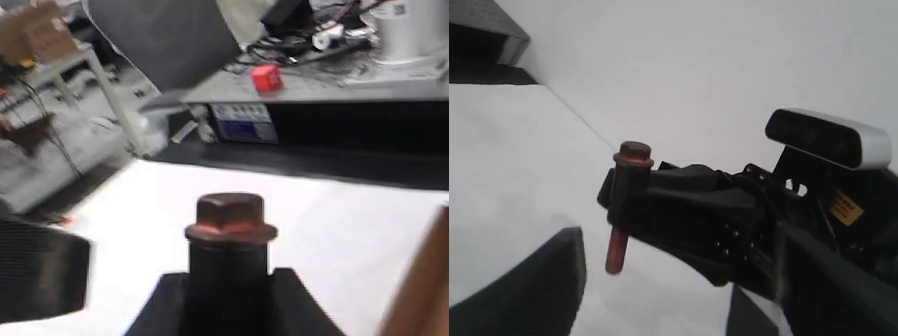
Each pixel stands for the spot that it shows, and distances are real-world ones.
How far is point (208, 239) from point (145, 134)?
1.520 metres

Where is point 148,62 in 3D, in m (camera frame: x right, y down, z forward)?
(-0.230, -0.321, 1.565)

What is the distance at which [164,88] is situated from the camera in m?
1.596

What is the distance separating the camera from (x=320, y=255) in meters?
0.497

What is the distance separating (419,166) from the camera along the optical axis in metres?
0.581

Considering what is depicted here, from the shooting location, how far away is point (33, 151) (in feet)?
8.626

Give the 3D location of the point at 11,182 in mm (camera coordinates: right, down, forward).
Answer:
(-981, 70, 2379)

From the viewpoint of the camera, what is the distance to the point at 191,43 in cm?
165.2

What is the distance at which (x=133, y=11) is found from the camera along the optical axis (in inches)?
60.54

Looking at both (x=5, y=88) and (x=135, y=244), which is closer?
(x=135, y=244)

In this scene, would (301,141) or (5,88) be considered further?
(5,88)

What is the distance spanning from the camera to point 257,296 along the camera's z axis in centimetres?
10.4

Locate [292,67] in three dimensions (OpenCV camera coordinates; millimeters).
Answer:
(107, -158, 807)

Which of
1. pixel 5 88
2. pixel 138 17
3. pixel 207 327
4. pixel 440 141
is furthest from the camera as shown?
pixel 5 88

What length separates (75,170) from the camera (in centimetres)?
241.9

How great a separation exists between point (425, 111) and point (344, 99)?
10.5cm

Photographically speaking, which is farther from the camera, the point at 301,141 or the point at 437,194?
the point at 301,141

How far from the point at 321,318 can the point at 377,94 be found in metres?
0.564

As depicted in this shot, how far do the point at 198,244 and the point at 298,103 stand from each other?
0.620m

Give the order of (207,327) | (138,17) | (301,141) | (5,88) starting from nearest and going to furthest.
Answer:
(207,327) → (301,141) → (138,17) → (5,88)

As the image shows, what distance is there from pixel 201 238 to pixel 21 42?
2.446 meters

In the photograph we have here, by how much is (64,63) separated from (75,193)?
0.601 metres

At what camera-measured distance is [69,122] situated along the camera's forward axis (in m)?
2.868
